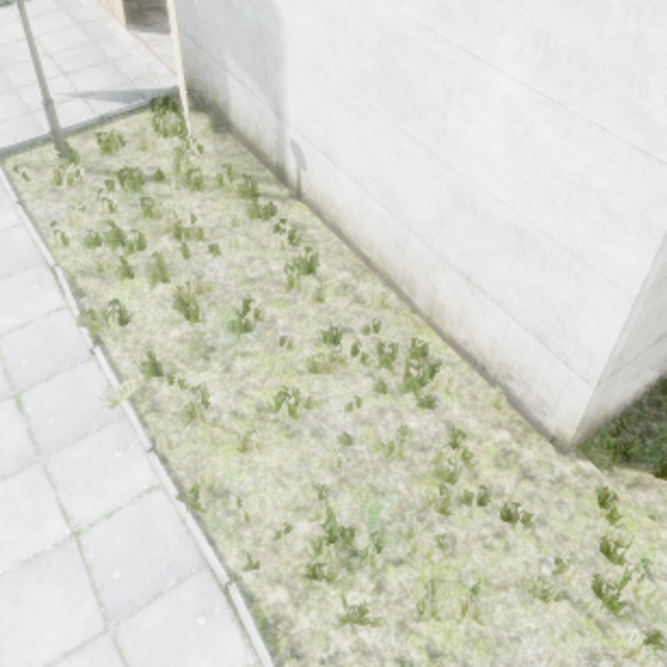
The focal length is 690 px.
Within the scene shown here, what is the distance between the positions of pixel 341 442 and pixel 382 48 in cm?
445

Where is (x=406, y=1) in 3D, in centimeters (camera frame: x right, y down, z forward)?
(75, -341, 660)

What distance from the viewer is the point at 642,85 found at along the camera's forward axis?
503cm

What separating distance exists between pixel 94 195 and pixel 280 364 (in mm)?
4587

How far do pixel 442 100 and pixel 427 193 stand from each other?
128 cm

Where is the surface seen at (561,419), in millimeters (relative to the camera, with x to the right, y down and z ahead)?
(2433, 820, 7917)

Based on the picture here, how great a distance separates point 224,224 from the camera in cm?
1041

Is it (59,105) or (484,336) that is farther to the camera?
(59,105)

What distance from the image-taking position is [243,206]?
35.0ft

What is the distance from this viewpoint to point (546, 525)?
25.5 ft

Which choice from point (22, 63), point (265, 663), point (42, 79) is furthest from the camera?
point (22, 63)

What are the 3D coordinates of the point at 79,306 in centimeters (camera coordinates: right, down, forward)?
(-345, -42, 933)

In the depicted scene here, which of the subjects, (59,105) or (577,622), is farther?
(59,105)

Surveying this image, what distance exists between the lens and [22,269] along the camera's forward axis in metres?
9.71

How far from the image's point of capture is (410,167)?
7.95 m

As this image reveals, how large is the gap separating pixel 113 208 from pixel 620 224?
7.41m

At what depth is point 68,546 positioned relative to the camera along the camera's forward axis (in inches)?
290

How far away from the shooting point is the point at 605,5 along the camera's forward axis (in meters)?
4.91

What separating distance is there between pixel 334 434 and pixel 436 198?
2929mm

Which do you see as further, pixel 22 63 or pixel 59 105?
pixel 22 63

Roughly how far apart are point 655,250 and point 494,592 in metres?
3.63

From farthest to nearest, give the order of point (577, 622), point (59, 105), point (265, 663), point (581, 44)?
point (59, 105)
point (577, 622)
point (265, 663)
point (581, 44)

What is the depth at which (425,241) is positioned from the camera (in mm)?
8432
